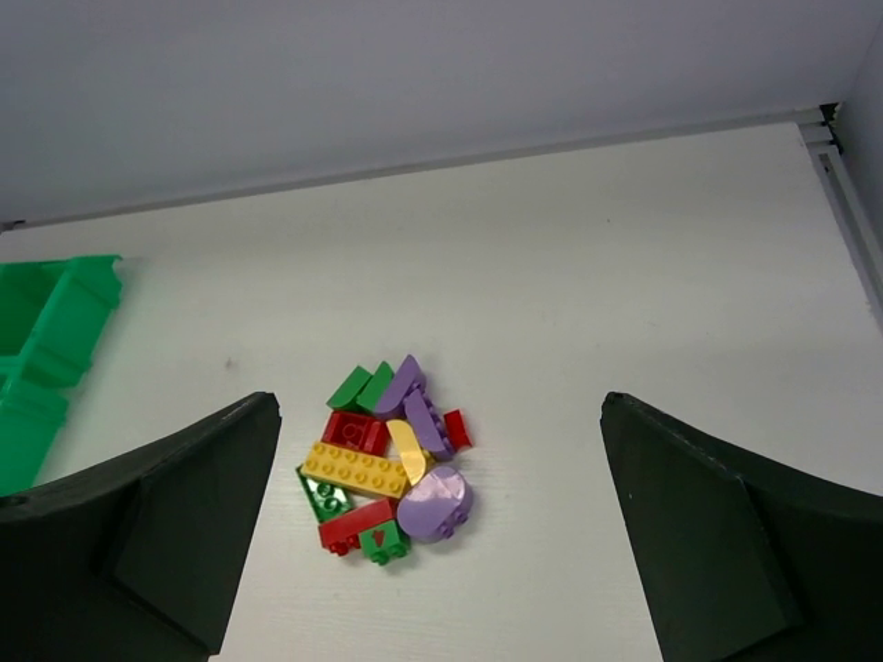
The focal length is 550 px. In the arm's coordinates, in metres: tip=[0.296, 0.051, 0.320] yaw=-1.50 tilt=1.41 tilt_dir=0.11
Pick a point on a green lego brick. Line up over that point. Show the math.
Green lego brick: at (384, 544)
Where the gripper would land: (540, 569)
Gap right in the picture ≈ -0.117 m
Gap up in the picture ≈ 0.017 m
Picture right, in the arm's axes = (cos(yaw), sin(yaw)) = (cos(-1.50), sin(-1.50)) = (0.071, -0.997)
Picture up, in the arm's axes = (-sin(yaw), cos(yaw)) = (0.997, 0.071)
Move = gap right × picture right + gap up × picture up = -0.117 × (0.071, -0.997) + 0.017 × (0.997, 0.071) = (0.009, 0.118) m
New position = tip + move = (0.296, 0.051) + (0.009, 0.118) = (0.305, 0.169) m
Length of the move = √(0.009² + 0.118²) = 0.118 m
Already lined up (within 0.02 m)? 0.118 ≥ 0.02, so no
